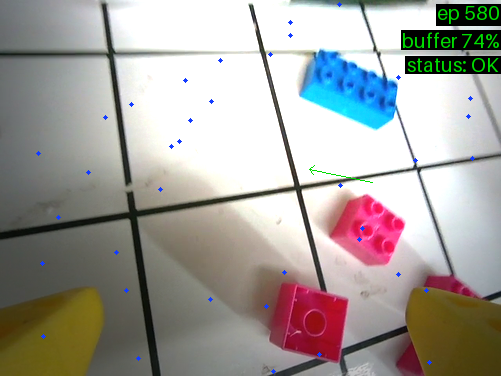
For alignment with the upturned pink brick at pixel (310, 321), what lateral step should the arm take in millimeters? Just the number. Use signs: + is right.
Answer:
30
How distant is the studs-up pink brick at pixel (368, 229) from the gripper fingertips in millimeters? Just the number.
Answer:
110
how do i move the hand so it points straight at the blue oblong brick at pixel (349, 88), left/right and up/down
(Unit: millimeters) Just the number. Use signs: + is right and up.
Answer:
63, 42
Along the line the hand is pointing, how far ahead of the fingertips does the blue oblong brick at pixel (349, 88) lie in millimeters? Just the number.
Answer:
140
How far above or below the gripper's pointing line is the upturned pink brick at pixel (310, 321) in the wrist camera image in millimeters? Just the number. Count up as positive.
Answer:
-59
